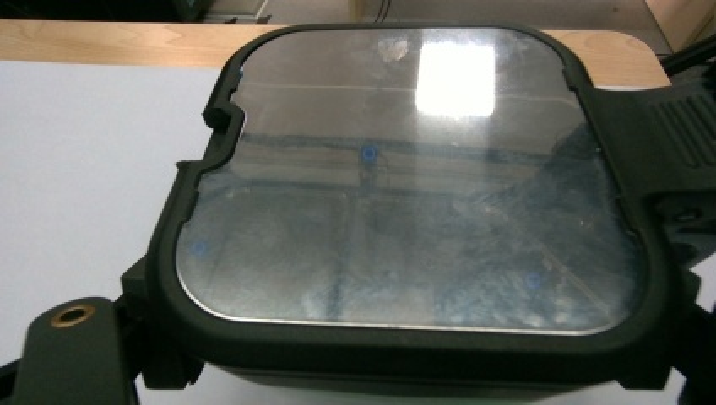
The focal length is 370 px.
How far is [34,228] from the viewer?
166 millimetres

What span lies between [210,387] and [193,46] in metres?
0.25

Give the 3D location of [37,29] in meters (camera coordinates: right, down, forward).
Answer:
(-0.266, -0.144, 0.304)

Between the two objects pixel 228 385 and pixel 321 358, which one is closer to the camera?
pixel 321 358

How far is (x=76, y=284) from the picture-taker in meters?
0.15

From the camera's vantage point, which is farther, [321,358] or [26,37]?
[26,37]

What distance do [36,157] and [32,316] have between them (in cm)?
9.4

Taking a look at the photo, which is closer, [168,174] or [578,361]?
[578,361]

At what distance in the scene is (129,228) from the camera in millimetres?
163

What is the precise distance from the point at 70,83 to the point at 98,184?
0.10 metres

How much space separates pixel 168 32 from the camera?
293mm

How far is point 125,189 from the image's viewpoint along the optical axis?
0.18 m

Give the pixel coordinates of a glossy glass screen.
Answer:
[406, 188]

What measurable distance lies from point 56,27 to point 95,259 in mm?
265

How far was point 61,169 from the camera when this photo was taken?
0.609ft

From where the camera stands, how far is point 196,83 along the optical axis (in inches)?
8.69

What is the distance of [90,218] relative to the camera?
0.549ft

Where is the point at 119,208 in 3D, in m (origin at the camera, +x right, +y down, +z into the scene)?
(-0.111, 0.003, 0.170)
